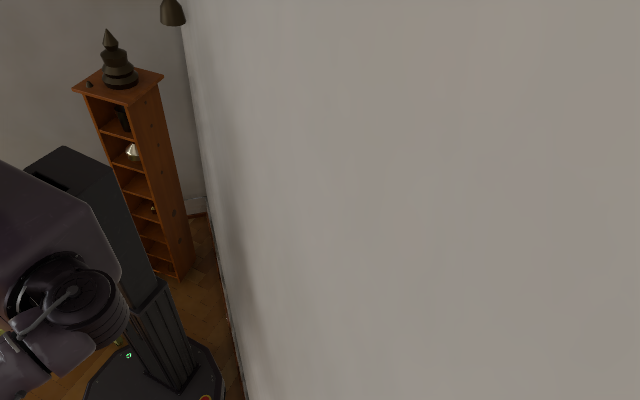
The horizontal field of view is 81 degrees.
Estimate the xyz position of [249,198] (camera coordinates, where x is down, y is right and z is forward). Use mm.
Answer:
(-2, -85, 452)

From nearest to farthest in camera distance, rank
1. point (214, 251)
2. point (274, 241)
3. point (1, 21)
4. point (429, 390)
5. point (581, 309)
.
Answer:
point (581, 309) → point (429, 390) → point (274, 241) → point (1, 21) → point (214, 251)

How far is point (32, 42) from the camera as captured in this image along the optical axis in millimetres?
1425

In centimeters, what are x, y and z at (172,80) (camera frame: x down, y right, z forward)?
(-54.3, -67.0, 171.0)

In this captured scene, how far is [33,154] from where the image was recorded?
1741 mm

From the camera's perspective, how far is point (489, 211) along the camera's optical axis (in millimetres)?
82

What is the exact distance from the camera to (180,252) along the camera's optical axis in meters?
1.95

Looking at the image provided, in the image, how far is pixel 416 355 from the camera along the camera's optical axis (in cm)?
12.4

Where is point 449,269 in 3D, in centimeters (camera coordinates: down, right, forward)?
(1.8, 3.4, 9.9)

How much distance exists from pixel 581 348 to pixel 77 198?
2.336ft

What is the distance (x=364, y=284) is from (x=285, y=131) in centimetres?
11.8

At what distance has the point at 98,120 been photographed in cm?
135.2

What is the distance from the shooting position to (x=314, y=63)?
6.56 inches

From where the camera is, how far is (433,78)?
9.2cm

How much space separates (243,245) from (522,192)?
58.5 cm

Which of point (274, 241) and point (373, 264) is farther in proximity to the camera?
point (274, 241)

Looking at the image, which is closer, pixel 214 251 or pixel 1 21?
pixel 1 21

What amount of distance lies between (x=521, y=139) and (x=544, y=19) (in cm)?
2.0

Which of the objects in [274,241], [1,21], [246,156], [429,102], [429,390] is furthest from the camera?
[1,21]

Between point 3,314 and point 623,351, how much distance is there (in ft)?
2.59

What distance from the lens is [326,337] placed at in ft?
0.75

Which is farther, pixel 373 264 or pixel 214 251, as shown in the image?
pixel 214 251

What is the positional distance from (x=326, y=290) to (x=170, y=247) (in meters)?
1.78
